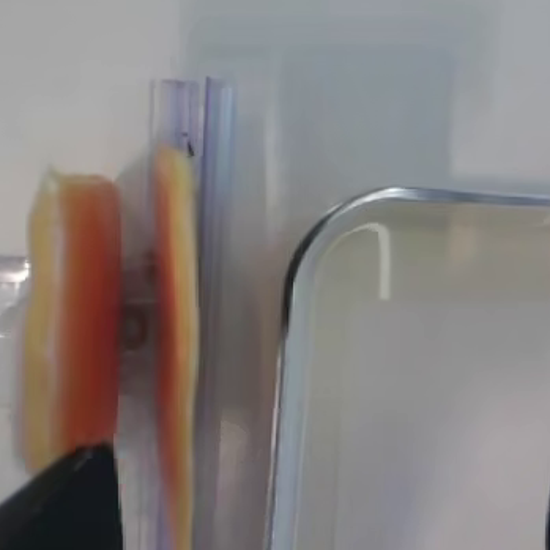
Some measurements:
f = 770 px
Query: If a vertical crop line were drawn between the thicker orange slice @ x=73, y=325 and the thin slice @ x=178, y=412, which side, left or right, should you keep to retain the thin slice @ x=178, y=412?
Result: Right
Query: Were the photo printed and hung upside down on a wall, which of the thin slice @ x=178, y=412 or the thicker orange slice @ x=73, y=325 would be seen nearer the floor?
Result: The thicker orange slice
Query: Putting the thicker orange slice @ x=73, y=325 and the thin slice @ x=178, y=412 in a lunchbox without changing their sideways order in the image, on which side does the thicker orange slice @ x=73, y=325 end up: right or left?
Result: Left
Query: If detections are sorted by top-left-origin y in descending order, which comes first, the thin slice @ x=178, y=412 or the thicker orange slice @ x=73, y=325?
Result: The thin slice
